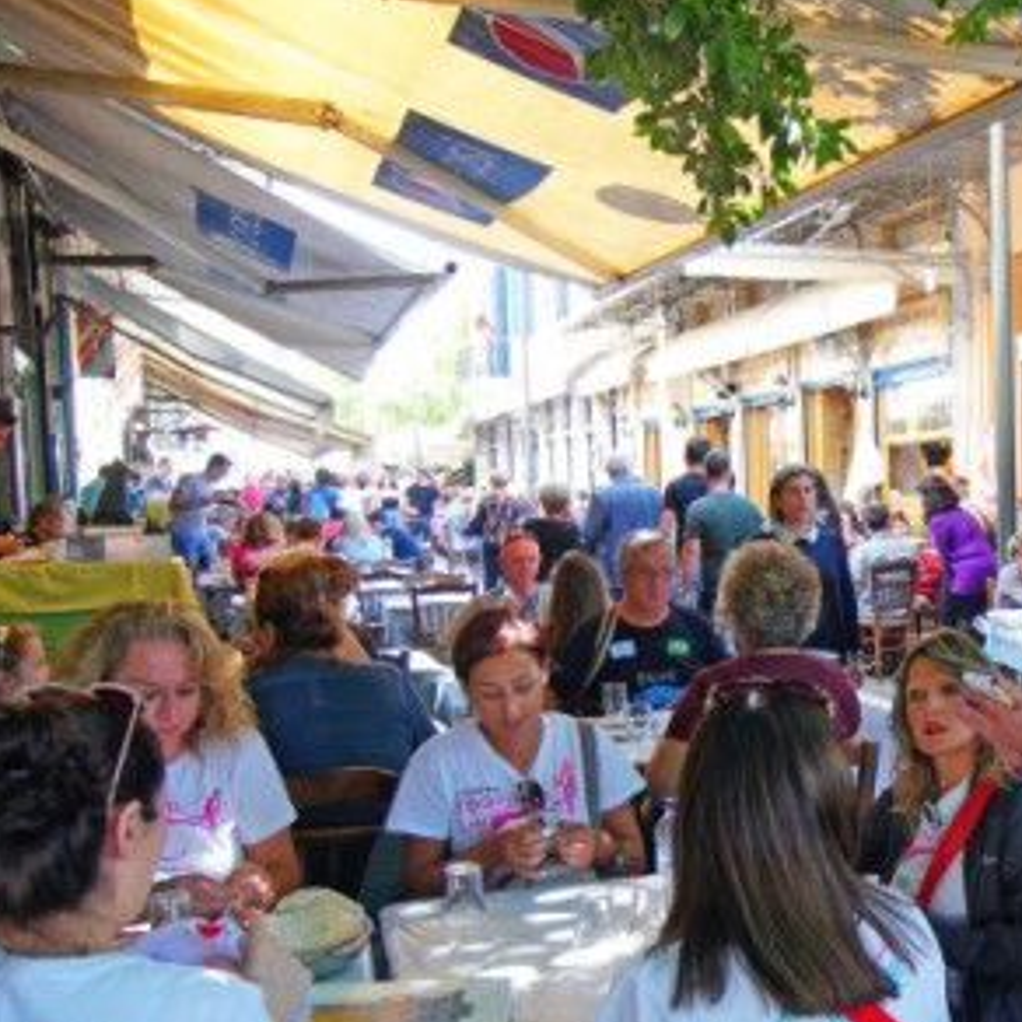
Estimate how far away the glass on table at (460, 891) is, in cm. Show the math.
Edge pixels: (460, 859), (460, 929)
True size ≈ 14.6 cm
Size in the image = 929 - 859 = 70 px
Focal length ≈ 1390 px
Distance from the camera = focal length × true size / size in the image = 1390 × 14.6 / 70 = 289.9 cm
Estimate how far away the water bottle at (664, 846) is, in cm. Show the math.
Edge pixels: (664, 803), (663, 880)
True size ≈ 18.0 cm
Size in the image = √((664 - 663)² + (880 - 803)²) = 77 px
Distance from the camera = focal length × true size / size in the image = 1390 × 18.0 / 77 = 324.9 cm
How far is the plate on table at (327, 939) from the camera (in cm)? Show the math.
Edge pixels: (272, 927), (372, 927)
True size ≈ 18.8 cm
Size in the image = 372 - 272 = 100 px
Distance from the camera = focal length × true size / size in the image = 1390 × 18.8 / 100 = 261.3 cm
